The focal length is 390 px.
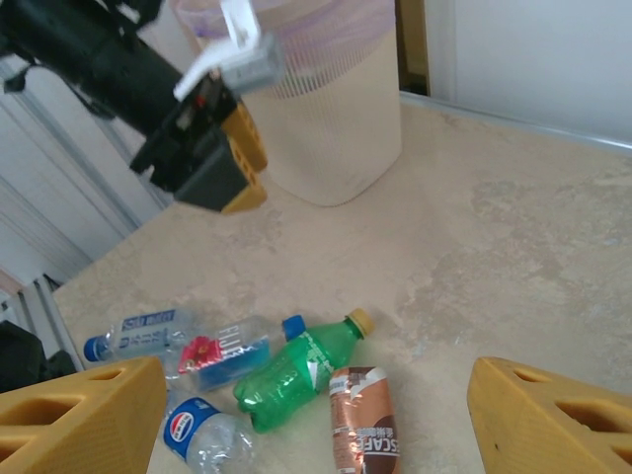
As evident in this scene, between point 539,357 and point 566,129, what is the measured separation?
0.389 meters

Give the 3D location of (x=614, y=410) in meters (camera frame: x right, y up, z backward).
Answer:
(0.053, -0.031, -0.068)

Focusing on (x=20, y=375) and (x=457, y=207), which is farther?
(x=457, y=207)

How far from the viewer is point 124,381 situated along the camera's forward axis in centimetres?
7.7

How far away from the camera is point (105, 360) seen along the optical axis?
526 millimetres

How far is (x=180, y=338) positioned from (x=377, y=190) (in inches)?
14.06

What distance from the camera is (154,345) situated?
46.2 cm

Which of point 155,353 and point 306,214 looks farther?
point 306,214

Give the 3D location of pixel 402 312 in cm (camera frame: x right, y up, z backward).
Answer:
(10.4, -9.2, -45.7)

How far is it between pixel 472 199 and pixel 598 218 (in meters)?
0.148

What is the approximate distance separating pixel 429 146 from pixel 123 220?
1.959ft

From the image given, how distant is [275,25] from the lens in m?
0.399

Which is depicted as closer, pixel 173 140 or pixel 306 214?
pixel 173 140

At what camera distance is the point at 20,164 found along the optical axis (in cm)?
62.5

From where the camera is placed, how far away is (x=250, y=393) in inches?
15.14

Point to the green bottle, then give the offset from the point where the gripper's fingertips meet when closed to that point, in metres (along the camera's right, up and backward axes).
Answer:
[296, 373], offset (-0.017, -0.104, -0.291)

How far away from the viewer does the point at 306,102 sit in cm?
47.4

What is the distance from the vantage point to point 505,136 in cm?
61.4
